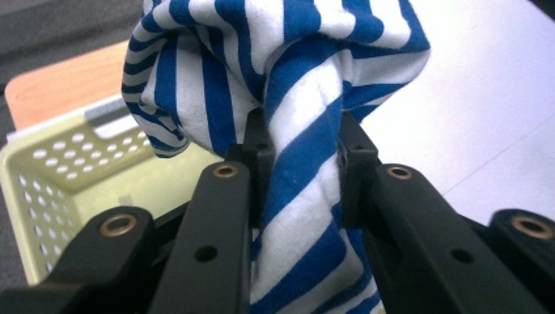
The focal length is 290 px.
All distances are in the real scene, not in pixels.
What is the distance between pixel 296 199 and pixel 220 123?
48 millimetres

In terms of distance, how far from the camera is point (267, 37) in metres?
0.09

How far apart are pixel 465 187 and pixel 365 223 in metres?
0.32

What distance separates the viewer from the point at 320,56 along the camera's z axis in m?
0.09

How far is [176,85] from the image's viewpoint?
109mm

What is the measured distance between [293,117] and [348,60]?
0.03 meters

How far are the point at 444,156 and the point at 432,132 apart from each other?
1.32 inches

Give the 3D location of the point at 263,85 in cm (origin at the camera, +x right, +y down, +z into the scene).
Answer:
(-0.5, -2.5, 9.8)

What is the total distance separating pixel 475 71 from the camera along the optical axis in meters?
0.42

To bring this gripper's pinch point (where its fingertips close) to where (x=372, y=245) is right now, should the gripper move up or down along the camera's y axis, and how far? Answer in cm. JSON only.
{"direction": "down", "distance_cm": 3.0}

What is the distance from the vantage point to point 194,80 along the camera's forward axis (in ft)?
0.36

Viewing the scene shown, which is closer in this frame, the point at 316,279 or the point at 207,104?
the point at 316,279

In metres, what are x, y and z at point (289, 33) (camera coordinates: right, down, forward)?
(0.004, -0.037, 0.084)

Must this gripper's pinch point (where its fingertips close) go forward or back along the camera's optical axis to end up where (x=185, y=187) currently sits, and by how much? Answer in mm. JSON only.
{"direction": "forward", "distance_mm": 196}

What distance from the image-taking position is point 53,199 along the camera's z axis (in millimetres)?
255

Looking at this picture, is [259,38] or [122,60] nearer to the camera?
[259,38]

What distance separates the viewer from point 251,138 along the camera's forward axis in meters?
0.09

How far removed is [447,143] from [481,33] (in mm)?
233

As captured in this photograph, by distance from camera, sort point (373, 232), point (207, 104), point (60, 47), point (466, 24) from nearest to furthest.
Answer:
1. point (373, 232)
2. point (207, 104)
3. point (466, 24)
4. point (60, 47)

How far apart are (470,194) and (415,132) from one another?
0.314 feet

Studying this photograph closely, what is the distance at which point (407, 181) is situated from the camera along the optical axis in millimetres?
76

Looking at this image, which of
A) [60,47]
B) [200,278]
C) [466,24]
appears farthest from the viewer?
[60,47]

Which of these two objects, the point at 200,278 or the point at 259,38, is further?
the point at 259,38

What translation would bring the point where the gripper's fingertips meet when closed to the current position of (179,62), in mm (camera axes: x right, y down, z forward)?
(-42, -32, 0)

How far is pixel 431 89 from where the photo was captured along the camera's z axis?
1.286ft

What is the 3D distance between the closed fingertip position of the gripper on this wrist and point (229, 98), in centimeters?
2.9

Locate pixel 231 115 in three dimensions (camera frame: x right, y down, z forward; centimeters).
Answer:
(-1.8, -1.6, 11.0)
